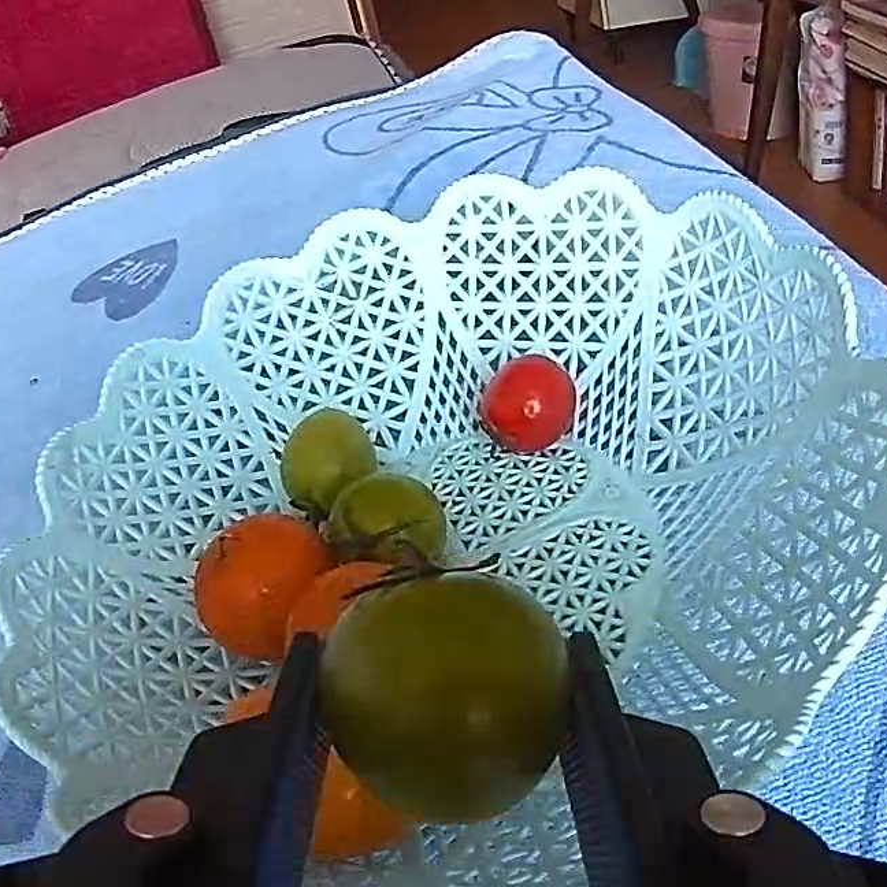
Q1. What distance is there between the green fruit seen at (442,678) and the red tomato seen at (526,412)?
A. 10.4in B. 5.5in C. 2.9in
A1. B

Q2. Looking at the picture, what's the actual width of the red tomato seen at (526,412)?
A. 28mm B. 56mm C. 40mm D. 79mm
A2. A

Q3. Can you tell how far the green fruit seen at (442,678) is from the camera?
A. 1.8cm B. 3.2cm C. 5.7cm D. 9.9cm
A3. D

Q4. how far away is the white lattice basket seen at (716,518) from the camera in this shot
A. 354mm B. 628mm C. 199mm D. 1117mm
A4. C

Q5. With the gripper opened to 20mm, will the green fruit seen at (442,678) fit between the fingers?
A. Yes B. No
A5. B

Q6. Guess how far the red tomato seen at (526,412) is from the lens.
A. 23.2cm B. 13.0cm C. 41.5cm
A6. A

